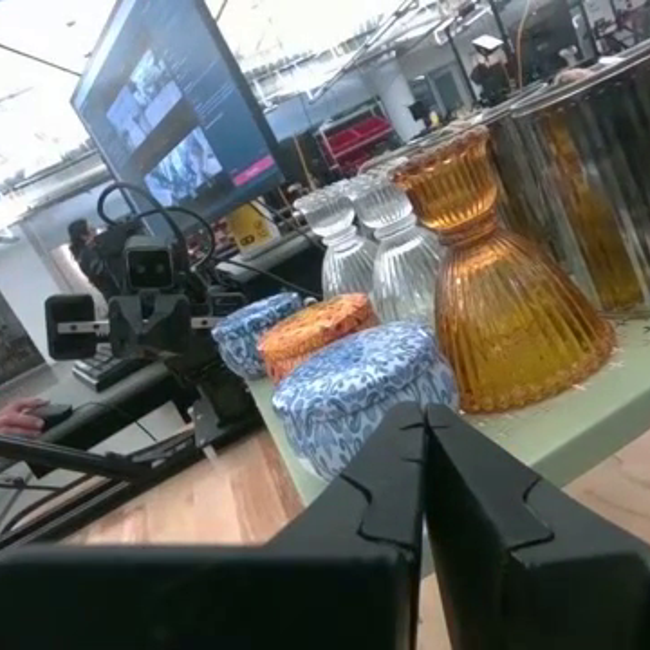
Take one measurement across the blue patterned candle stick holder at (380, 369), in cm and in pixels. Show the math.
Actual span ≈ 6.1 cm
Opposite edges: (288, 436), (436, 350)
Span in pixels = √((436 - 288)² + (436 - 350)²) = 171 px
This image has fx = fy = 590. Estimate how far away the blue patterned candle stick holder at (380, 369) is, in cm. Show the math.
Distance = focal length · actual span / span in pixels = 590 · 6.1 / 171 = 21.0 cm
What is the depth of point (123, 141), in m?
1.378
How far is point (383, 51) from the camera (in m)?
4.372
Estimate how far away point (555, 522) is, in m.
0.063
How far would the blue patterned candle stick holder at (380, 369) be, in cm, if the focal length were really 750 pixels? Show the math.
Distance = focal length · actual span / span in pixels = 750 · 6.1 / 171 = 26.8 cm
